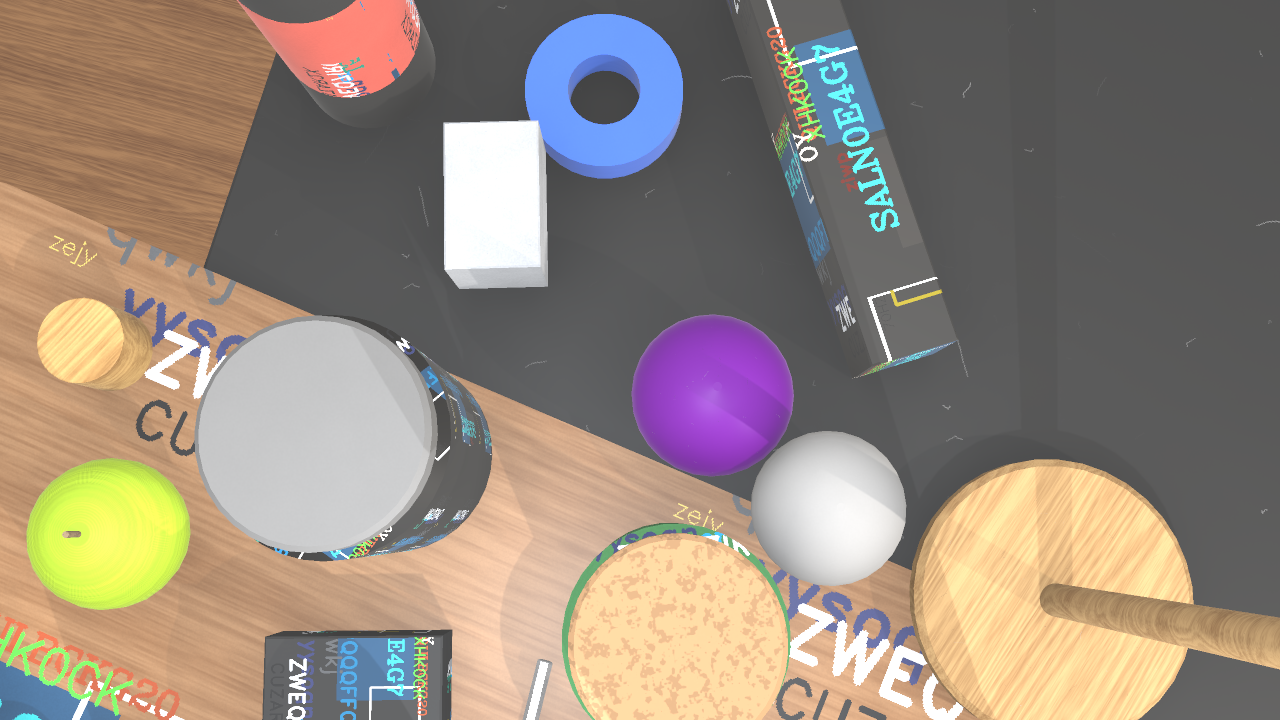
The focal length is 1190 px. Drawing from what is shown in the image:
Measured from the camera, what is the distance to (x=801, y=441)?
0.48 metres

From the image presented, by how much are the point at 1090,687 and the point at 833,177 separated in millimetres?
236

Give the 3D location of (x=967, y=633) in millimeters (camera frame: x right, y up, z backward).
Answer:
(136, -114, -494)

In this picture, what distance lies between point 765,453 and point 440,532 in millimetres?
134

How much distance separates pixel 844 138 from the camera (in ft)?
1.62

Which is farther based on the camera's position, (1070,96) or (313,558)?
(1070,96)

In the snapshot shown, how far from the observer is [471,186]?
1.613 ft

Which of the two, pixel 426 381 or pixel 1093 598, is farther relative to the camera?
pixel 1093 598

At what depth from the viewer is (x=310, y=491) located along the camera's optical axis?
1.236ft

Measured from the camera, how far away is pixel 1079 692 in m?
0.49

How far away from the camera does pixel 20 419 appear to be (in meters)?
0.52

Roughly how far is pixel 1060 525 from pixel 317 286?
0.34 meters

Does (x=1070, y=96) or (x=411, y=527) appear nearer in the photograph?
(x=411, y=527)

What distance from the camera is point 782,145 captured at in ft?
1.71

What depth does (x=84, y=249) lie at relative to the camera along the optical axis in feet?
1.74

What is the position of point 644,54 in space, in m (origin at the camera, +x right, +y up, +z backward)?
(0.002, 0.135, -0.525)

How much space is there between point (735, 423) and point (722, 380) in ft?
0.06
